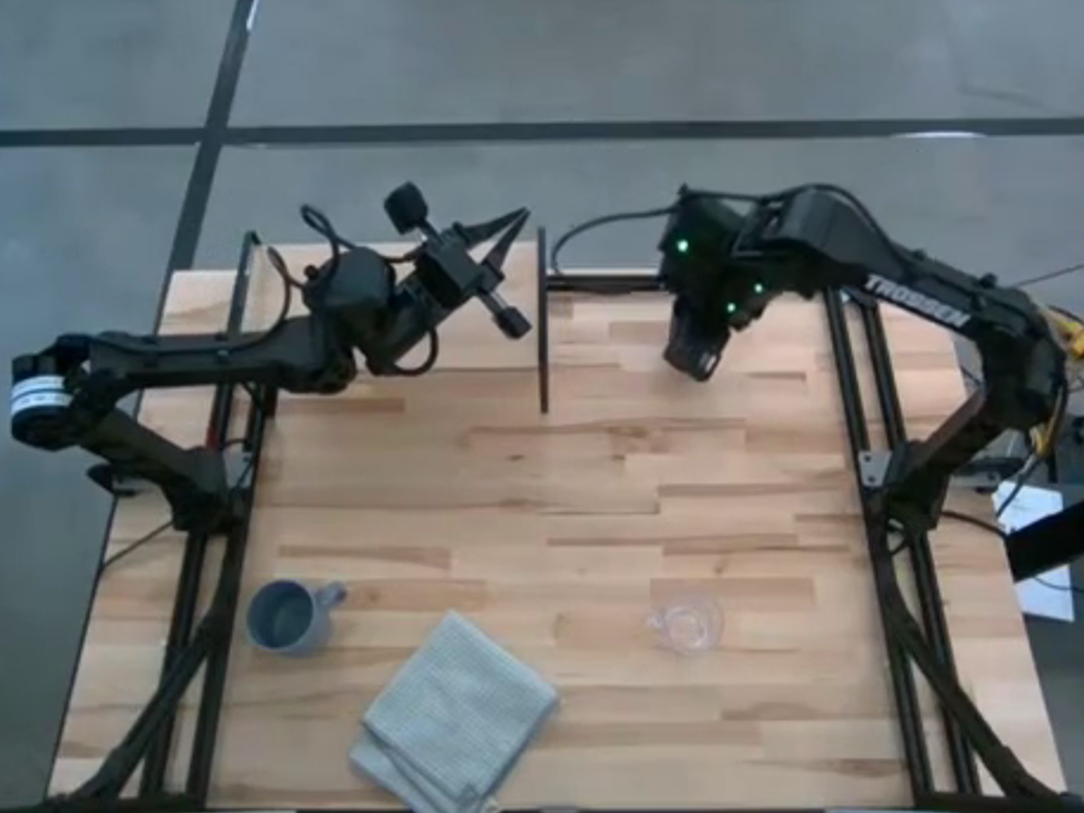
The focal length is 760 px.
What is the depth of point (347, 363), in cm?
70.6
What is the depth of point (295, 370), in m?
0.708
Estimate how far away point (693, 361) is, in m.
0.793
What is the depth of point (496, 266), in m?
0.733
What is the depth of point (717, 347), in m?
0.801
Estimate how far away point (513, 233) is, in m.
0.751
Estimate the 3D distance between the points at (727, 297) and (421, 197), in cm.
32.0
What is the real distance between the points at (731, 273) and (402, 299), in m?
0.324
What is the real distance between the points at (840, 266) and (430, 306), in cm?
37.1
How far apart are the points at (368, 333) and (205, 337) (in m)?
0.155
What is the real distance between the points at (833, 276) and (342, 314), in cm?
42.9
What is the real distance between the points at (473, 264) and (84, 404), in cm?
36.3
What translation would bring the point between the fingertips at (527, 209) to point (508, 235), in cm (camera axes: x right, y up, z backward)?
-1.9, -2.9, 1.2
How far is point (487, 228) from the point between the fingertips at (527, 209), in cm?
4.9
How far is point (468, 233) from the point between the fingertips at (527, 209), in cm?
7.4
